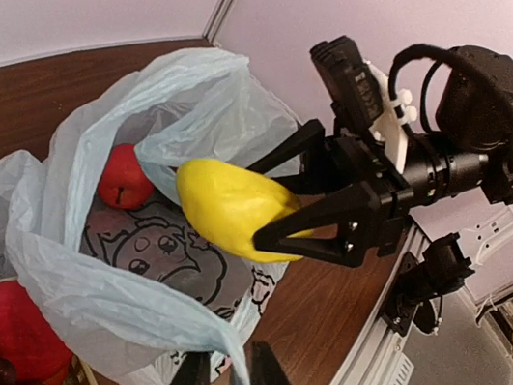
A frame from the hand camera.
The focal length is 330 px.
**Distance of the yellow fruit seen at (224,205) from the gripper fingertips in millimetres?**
111 millimeters

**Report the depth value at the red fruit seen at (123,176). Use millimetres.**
356 millimeters

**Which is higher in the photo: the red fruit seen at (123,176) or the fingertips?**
the red fruit seen at (123,176)

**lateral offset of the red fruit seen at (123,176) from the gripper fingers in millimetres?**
left by 123 millimeters

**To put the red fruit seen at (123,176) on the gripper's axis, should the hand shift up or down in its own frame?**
down

